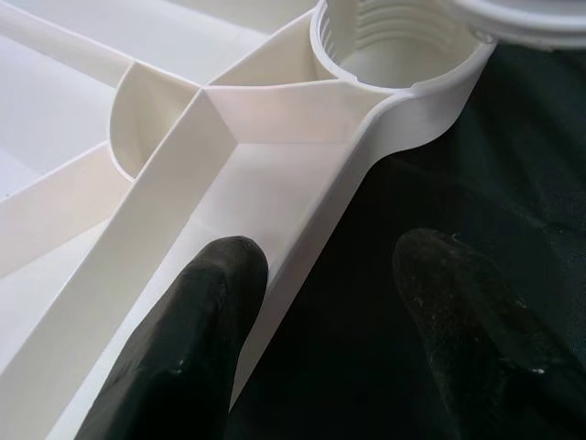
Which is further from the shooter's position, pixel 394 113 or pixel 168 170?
pixel 168 170

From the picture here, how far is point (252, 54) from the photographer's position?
0.137m

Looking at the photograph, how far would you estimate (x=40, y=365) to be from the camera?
0.388ft

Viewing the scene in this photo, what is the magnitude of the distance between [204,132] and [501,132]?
0.104m

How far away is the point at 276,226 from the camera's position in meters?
0.133

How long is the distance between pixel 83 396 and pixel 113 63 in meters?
0.132

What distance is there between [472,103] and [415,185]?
0.038 m

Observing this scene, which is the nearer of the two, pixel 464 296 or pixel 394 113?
pixel 464 296

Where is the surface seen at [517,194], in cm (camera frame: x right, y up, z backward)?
(7.2, 0.8, -11.8)

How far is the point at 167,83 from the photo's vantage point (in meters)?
0.140

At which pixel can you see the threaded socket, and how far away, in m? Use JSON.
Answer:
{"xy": [402, 46], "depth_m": 0.144}

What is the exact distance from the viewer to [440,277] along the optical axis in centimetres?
7.4

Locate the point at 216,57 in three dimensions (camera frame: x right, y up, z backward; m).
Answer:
(-0.037, 0.078, -0.178)

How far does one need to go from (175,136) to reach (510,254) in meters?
0.118

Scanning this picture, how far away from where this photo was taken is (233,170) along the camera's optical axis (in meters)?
0.145

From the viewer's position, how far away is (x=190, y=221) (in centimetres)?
13.9

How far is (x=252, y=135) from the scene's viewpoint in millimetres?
144
